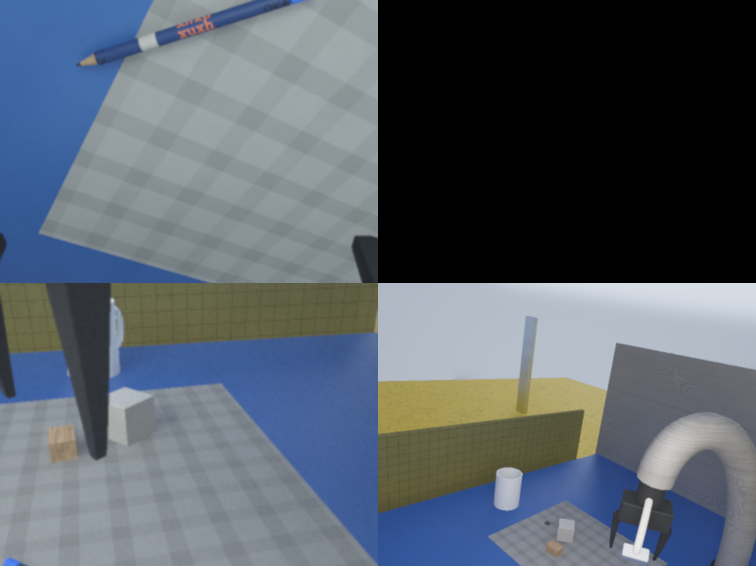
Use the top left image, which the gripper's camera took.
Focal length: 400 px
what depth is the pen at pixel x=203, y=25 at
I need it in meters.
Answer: Roughly 0.190 m from the viewpoint.
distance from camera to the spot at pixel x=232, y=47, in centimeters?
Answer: 20.5 cm.
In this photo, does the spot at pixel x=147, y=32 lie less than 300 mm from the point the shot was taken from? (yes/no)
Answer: yes
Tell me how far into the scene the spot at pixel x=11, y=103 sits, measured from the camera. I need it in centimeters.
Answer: Looks like 23.3 cm.
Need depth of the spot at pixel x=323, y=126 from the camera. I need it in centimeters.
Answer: Roughly 23.9 cm from the viewpoint.
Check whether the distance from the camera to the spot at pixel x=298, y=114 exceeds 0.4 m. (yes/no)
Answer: no
